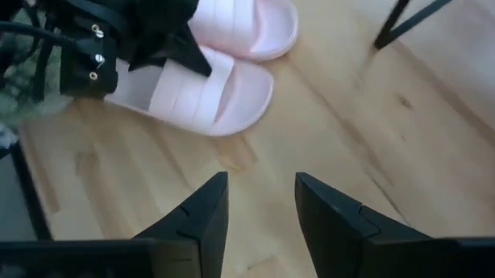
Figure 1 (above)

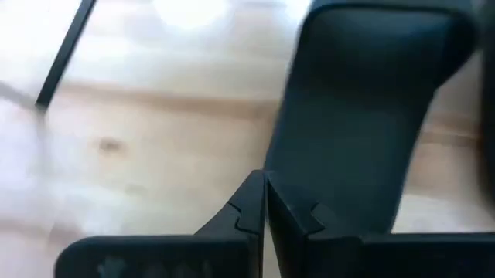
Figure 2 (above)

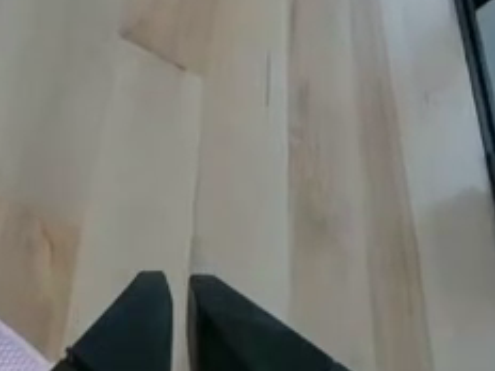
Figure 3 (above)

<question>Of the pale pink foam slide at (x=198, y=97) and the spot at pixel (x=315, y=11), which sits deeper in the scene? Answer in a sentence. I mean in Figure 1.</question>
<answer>That would be the spot at pixel (x=315, y=11).</answer>
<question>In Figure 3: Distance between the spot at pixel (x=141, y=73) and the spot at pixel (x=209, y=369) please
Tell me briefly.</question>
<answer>Somewhere around 0.214 meters.</answer>
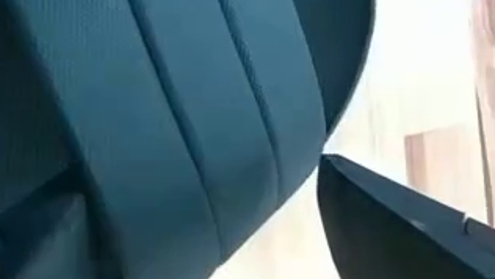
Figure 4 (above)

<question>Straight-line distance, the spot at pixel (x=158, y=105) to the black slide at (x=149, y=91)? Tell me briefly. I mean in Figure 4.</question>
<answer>Roughly 0.003 meters in a straight line.</answer>
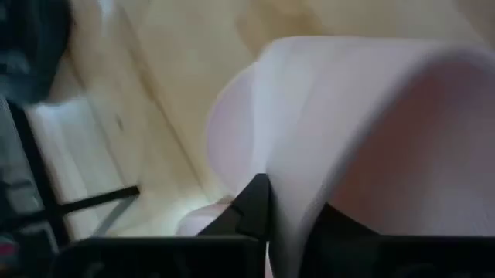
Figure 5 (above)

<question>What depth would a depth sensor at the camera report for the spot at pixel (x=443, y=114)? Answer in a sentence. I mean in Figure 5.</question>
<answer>That's 0.106 meters.</answer>
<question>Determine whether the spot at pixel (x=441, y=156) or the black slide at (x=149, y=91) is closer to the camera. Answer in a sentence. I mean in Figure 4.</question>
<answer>The nearer one is the black slide at (x=149, y=91).</answer>
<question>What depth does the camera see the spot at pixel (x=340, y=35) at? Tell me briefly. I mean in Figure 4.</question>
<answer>0.153 meters.</answer>
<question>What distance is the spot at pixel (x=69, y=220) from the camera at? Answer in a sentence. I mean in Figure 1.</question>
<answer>The spot at pixel (x=69, y=220) sits about 0.331 meters away.</answer>
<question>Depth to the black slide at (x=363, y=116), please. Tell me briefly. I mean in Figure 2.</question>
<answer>Around 0.162 meters.</answer>
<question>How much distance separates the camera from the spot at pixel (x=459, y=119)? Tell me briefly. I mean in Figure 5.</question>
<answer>Looks like 0.105 meters.</answer>
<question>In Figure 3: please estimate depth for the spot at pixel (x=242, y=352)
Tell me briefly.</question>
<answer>Depth: 0.078 meters.</answer>
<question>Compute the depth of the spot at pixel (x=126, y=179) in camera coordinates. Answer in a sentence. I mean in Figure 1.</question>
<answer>It's about 0.331 meters away.</answer>
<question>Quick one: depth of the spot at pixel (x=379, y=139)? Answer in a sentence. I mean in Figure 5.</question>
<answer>It's 0.124 meters away.</answer>
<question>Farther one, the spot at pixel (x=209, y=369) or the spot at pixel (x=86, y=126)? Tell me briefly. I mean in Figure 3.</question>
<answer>Looks like the spot at pixel (x=86, y=126).</answer>
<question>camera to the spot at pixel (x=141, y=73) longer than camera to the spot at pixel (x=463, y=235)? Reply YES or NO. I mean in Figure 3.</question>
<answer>NO</answer>
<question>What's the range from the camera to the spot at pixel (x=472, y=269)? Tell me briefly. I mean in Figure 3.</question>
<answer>About 0.368 meters from the camera.</answer>
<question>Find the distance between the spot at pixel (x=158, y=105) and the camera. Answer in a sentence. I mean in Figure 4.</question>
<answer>That's 0.093 meters.</answer>
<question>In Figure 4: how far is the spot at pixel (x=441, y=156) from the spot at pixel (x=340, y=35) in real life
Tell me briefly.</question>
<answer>About 0.092 meters, straight-line.</answer>
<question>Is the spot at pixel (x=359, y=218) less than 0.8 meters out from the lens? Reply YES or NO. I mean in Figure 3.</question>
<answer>YES</answer>
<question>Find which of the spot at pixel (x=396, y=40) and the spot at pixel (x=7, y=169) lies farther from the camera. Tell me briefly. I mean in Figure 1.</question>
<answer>The spot at pixel (x=7, y=169), by depth.</answer>
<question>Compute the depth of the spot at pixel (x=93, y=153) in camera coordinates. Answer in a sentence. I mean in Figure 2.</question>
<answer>It's roughly 0.192 meters from the lens.</answer>
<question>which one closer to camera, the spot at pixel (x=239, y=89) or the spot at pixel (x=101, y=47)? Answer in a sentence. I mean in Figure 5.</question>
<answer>The nearer one is the spot at pixel (x=239, y=89).</answer>
